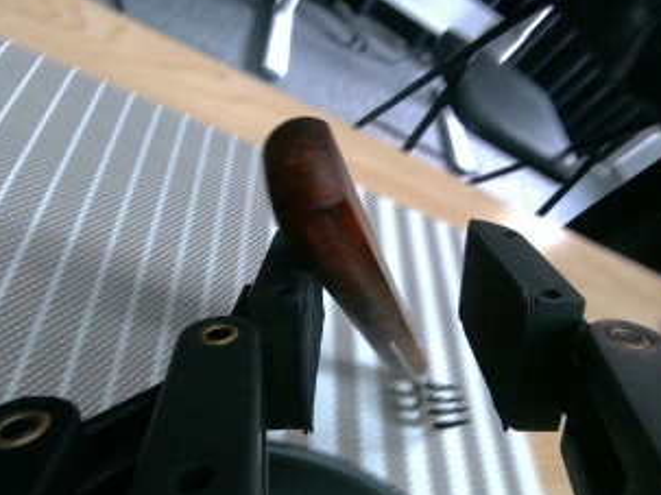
Estimate the depth separation of point column 465, row 164 relative to point column 118, row 210. Answer in cm. Return JSON.

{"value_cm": 149.0}

distance from point column 446, row 284 to the striped mat at column 53, row 223? Answer in cm. Return JSON.

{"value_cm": 19.9}

Who is nearer to the camera, the striped mat at column 53, row 223 or point column 11, row 18? Return JSON.

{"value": "striped mat at column 53, row 223"}

What is the depth value of point column 539, row 129? Answer in cm. Return JSON.

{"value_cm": 104.5}

From this vantage point, how far off is point column 649, row 227? Answer in cm. Return JSON.

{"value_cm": 136.7}

